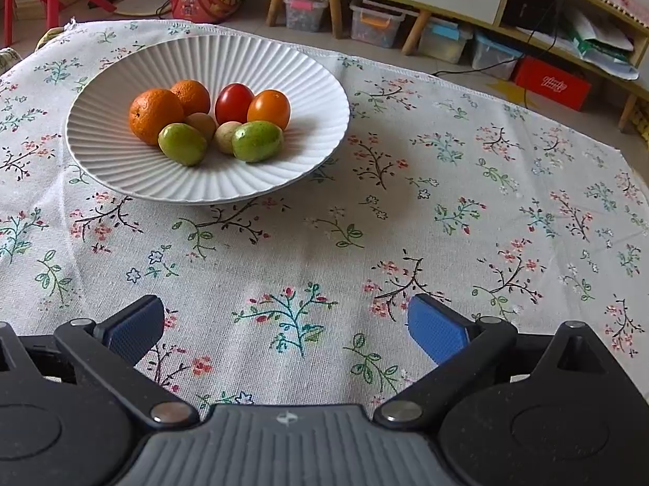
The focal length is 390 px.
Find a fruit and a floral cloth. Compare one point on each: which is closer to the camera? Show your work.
Fruit: pixel (156, 107), depth ≈ 25.1 cm
Floral cloth: pixel (450, 192), depth ≈ 28.7 cm
Compare the depths: 25.1 < 28.7
Answer: fruit
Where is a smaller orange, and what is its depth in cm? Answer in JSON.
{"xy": [194, 96], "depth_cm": 28.1}
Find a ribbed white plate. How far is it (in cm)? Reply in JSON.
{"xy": [104, 145], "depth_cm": 24.8}
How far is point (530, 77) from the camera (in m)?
1.032
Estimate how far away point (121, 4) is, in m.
1.284
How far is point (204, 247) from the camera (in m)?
0.234
